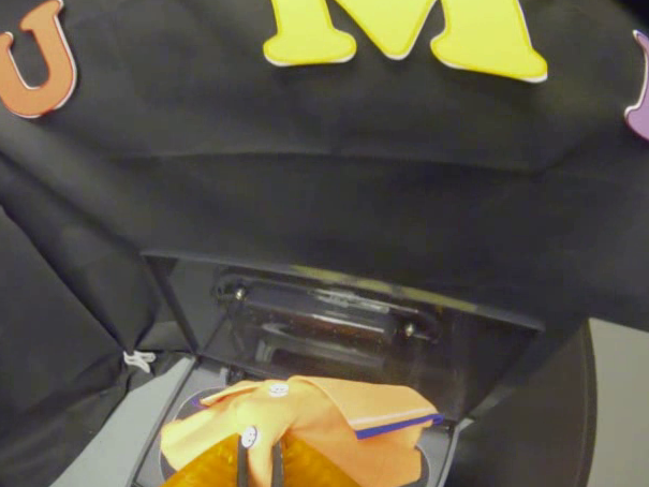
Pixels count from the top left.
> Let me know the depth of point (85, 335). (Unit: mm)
~886 millimetres
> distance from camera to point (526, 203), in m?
~0.498 metres
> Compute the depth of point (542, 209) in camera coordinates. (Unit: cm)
~49.8 centimetres
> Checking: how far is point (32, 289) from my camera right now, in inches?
~27.7 inches
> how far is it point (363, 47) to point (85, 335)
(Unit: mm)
~1153 millimetres
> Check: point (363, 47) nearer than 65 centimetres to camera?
yes
